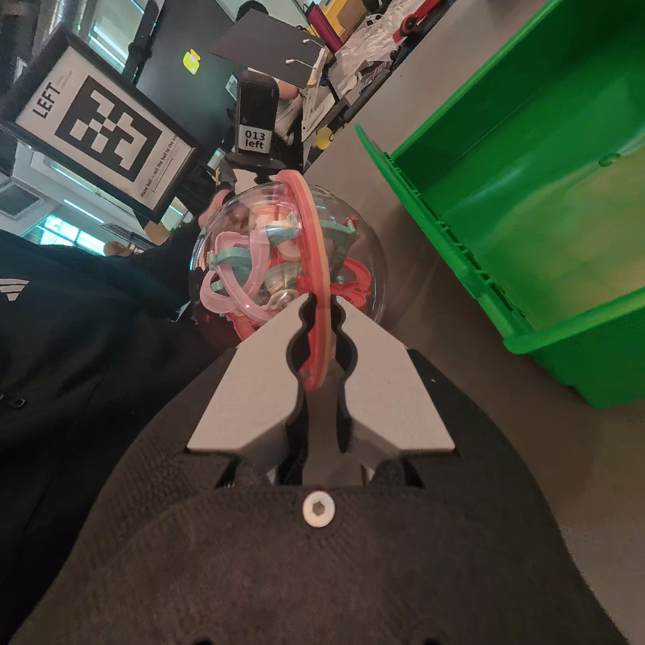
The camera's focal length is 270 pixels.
Depth ordering question: the surface at (335, 17) in front of the surface at (207, 81) relative to the camera?
Answer:
Yes
What is the distance between the camera and the surface at (539, 503) in centimeters? Reply in plain English.
Answer:
5.4 centimeters or so.
Tell me how far into the scene the surface at (57, 292) sits, measured from the camera. (Unit: centimeters) Reply in plain English.
Answer:
About 28.5 centimeters from the camera.
Assess if the surface at (532, 376) is at a larger distance from the camera than the surface at (375, 112).
Answer:
No
Judging from the image, how far is the surface at (57, 292) from the surface at (207, 81) in centimeters? Reply in plain English.
Answer:
Straight line: 382.7 centimeters.
Need depth of the surface at (360, 298) from the camera. (Unit: centimeters) Reply in plain English.
Answer:
It's about 16.9 centimeters away.
